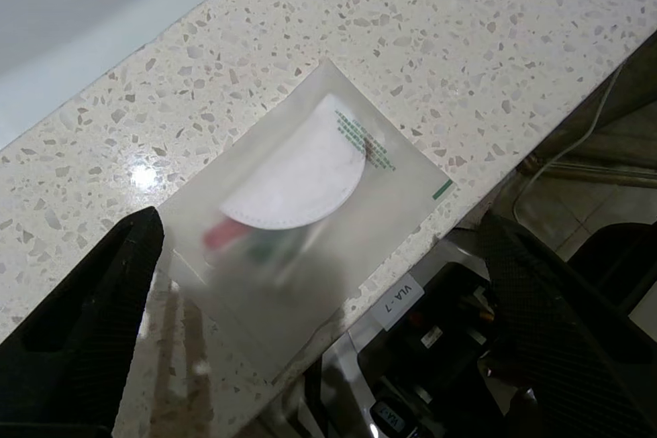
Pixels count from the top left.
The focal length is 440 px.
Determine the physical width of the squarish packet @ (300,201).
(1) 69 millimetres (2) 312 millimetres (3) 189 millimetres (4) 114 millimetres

1

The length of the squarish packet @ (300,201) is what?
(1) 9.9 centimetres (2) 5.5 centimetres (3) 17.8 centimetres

1

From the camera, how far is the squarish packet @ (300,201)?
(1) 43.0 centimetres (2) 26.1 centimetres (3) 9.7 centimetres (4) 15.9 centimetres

4

